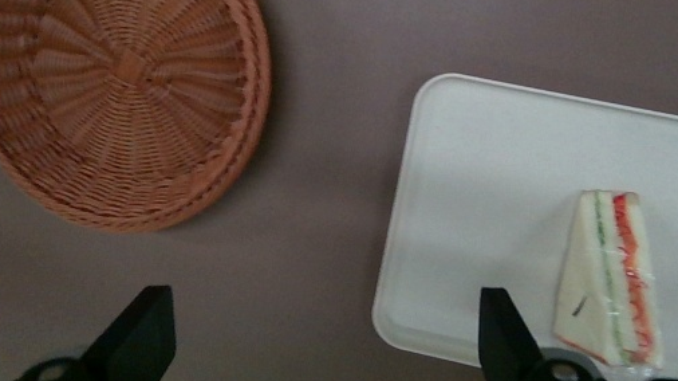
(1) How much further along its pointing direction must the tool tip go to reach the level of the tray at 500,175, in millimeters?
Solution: roughly 304 mm
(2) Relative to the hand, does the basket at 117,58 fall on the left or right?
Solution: left
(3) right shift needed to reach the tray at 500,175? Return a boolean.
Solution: true
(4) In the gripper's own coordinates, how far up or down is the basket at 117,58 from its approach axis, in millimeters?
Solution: 61 mm up
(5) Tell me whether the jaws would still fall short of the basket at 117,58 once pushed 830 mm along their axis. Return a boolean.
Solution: false
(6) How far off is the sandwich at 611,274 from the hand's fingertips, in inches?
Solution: roughly 13.3 in
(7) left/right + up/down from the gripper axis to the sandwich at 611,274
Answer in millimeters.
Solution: 211 mm right; 110 mm down
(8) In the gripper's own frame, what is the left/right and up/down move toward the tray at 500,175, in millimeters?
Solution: 133 mm right; 43 mm down
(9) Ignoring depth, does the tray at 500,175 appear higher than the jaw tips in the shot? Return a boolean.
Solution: true
